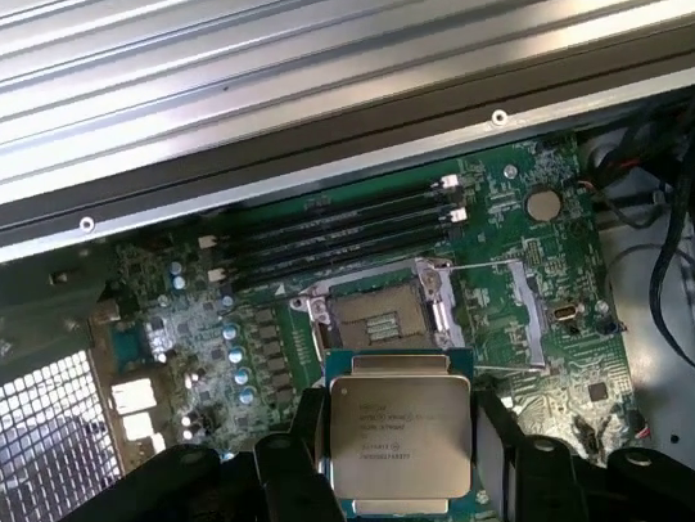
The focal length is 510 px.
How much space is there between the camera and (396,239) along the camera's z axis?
1.017ft

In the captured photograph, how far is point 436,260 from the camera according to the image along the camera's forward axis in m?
0.310

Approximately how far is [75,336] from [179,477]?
0.218 m

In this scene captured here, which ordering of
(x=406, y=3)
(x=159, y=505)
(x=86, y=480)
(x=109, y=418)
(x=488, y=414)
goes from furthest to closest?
(x=406, y=3)
(x=109, y=418)
(x=86, y=480)
(x=488, y=414)
(x=159, y=505)

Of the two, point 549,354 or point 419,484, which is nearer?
point 419,484

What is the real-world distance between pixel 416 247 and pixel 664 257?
134 mm

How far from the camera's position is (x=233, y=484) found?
0.322 feet

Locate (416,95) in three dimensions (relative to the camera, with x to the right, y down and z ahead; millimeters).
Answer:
(22, -52, 156)

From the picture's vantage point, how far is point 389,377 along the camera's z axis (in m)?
0.139

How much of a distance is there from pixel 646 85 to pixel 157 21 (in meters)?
0.305

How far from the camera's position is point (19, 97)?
1.127 ft

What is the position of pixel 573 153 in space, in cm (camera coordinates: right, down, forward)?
(13.8, -6.6, 30.3)

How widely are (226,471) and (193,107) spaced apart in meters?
0.287

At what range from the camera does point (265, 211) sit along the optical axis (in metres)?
0.316

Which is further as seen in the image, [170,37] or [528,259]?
[170,37]

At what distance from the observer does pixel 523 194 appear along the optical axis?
30.6 cm

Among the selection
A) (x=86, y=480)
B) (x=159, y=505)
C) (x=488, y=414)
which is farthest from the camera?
(x=86, y=480)

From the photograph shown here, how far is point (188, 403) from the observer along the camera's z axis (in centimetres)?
32.7

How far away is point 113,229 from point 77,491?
0.160 m

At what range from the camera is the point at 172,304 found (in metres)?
0.324

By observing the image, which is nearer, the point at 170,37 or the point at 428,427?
the point at 428,427

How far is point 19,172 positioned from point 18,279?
17.7 centimetres

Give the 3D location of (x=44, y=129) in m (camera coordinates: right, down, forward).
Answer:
(-0.206, -0.089, 0.344)
